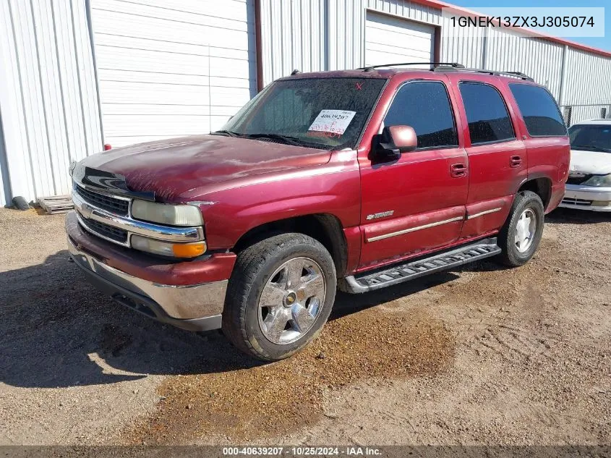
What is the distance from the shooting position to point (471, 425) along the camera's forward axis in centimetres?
283

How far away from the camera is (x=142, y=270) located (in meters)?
2.97

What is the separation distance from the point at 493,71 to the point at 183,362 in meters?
4.22

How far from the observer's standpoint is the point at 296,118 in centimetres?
417

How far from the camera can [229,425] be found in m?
2.79

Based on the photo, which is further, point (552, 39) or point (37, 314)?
point (552, 39)

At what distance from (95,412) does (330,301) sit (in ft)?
5.40

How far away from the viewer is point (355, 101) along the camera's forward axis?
4.01 metres

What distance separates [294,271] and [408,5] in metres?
11.5

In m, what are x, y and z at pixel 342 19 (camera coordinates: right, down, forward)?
(0.84, -4.74, 11.47)

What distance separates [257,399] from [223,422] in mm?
280

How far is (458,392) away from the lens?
3.16 metres

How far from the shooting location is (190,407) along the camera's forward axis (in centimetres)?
294

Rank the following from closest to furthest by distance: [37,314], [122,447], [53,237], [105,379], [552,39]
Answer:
[122,447], [105,379], [37,314], [53,237], [552,39]

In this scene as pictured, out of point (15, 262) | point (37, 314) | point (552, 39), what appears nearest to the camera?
point (37, 314)

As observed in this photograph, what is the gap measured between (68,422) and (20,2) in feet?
23.3

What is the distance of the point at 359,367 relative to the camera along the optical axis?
3430mm

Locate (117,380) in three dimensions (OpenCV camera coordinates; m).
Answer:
(-1.20, 0.97, 3.22)

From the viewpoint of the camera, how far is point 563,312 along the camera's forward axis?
4.43 metres

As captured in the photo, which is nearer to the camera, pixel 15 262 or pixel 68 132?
pixel 15 262

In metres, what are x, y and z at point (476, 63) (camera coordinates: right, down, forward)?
(5.37, -5.19, 15.84)

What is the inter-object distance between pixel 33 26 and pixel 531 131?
7.21 m

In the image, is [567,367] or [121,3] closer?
[567,367]
